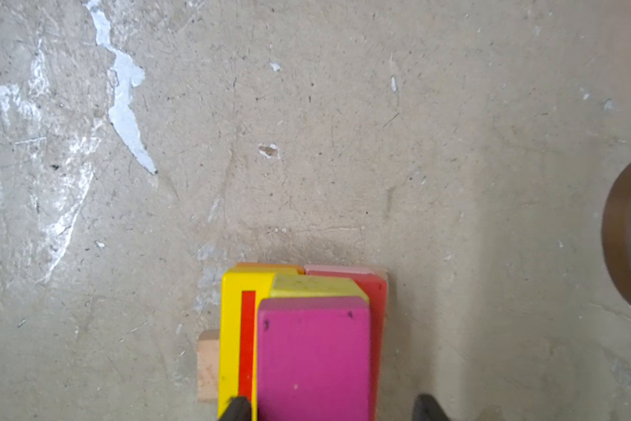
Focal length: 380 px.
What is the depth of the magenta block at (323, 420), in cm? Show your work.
Physical size ≈ 2.7 cm
Endpoints: (257, 420), (367, 420)
Size in the image = 367 - 257 = 110 px
Depth = focal length * physical size / size in the image = 380 * 2.7 / 110 = 9.3 cm
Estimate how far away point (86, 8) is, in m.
0.169
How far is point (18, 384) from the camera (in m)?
0.163
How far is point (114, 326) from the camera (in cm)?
17.0
